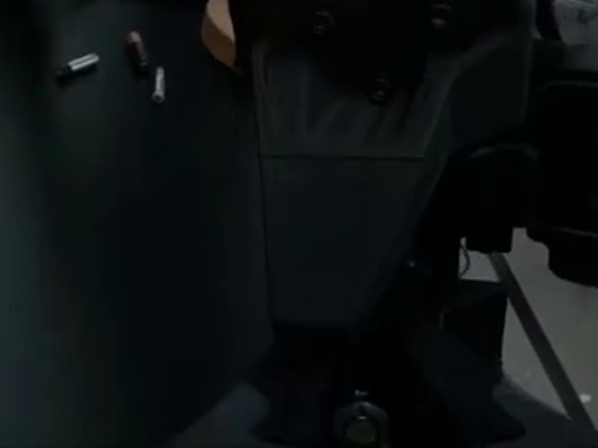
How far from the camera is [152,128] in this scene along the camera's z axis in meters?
0.458

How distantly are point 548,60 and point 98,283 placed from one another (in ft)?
0.951

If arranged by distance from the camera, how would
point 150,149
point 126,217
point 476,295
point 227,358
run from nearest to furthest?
point 476,295, point 227,358, point 126,217, point 150,149

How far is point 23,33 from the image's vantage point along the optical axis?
0.479 m

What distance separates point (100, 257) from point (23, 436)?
0.120m

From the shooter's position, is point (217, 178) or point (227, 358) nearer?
point (227, 358)

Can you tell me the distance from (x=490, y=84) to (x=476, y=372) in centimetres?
6.9

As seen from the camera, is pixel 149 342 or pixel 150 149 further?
pixel 150 149

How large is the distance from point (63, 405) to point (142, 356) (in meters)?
0.050

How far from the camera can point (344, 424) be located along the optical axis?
87 millimetres

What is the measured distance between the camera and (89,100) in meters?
0.454

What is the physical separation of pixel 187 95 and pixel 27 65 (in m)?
0.130

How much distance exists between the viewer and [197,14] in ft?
1.919

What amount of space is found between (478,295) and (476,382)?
9.8cm

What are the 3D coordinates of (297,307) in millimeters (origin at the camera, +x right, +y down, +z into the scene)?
(0, 13, 92)

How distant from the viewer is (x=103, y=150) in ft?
1.397

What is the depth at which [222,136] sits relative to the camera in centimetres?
47.9

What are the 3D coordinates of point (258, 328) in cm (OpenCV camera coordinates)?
(-2.6, 6.8, 37.1)

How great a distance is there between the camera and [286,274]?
0.310ft

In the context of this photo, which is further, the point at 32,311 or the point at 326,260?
the point at 32,311

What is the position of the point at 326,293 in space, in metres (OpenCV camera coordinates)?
(0.004, 0.011, 0.093)

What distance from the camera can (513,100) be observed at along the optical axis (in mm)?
126

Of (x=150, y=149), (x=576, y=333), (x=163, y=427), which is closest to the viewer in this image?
(x=163, y=427)
